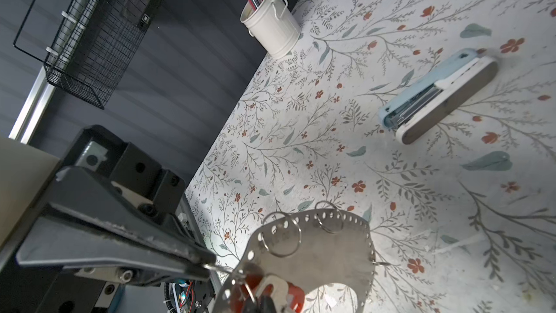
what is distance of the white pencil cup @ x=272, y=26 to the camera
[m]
0.49
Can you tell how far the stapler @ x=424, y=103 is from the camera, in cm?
24
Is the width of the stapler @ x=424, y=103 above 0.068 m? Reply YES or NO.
NO.
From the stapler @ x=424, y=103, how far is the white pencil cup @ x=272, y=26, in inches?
15
